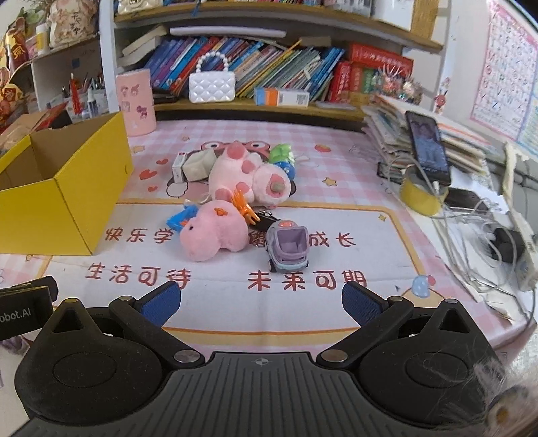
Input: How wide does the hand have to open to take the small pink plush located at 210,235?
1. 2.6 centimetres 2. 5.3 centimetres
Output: 2
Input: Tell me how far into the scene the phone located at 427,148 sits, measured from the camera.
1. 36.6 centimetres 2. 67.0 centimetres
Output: 1
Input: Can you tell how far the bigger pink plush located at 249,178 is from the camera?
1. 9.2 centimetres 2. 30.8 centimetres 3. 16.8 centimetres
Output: 2
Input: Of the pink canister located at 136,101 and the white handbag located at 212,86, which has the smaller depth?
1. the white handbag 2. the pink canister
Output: 2
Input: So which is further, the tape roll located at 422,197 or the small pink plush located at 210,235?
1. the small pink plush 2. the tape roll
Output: 2
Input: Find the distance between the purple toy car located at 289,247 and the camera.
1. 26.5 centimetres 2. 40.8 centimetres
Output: 1
